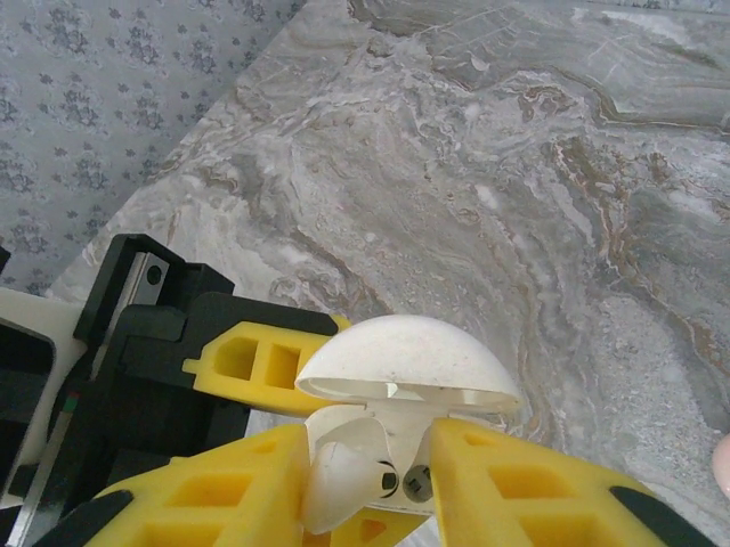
> The spot at pixel (564,30) and the spot at pixel (74,242): which of them is farther from the lens?
The spot at pixel (74,242)
> Work out how far the spot at pixel (49,519) is from the camera's viewpoint.
0.103 m
> For the spot at pixel (440,400) and the spot at pixel (120,332), which is farther from the camera?
The spot at pixel (120,332)
> The spot at pixel (303,188) is how far from the camera?
0.487 m
> The spot at pixel (565,74) closer than 0.2 m to the lens?
No
> need distance the spot at pixel (565,74) to the spot at pixel (74,242)
0.652 m
> Could you work out the distance between the spot at pixel (564,30) and the spot at pixel (440,400)?
0.507 m
